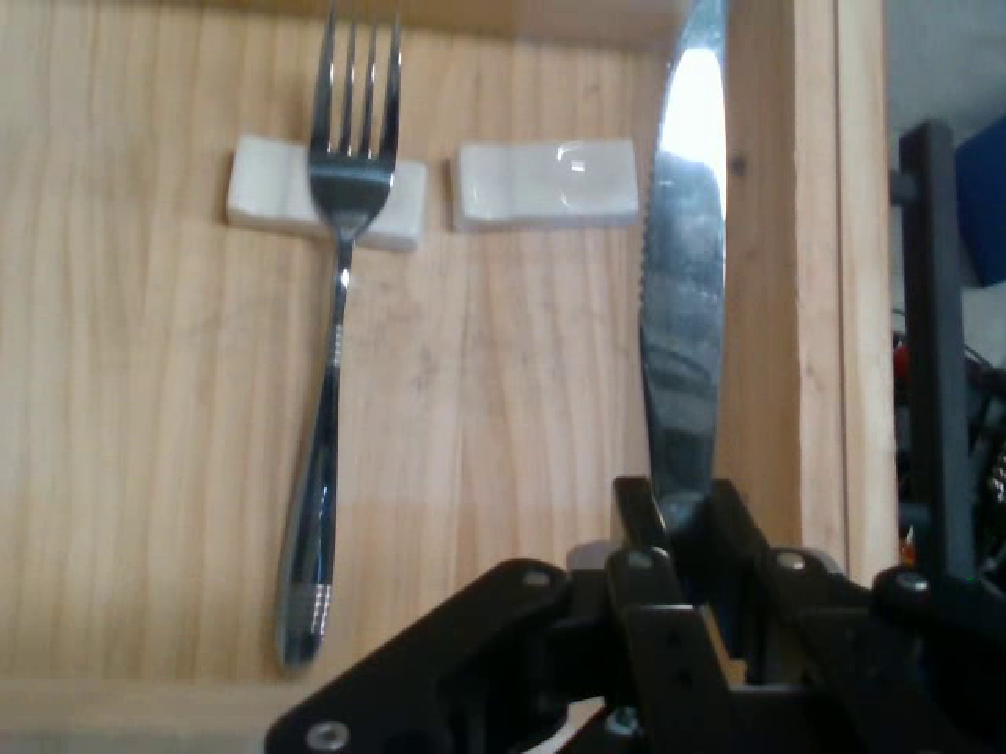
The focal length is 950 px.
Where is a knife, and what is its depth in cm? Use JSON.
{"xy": [686, 219], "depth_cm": 16.3}
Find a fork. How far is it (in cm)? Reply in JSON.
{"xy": [351, 176], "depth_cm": 36.7}
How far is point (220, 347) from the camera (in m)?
0.370
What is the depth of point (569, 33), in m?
0.403
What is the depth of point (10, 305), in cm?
36.3
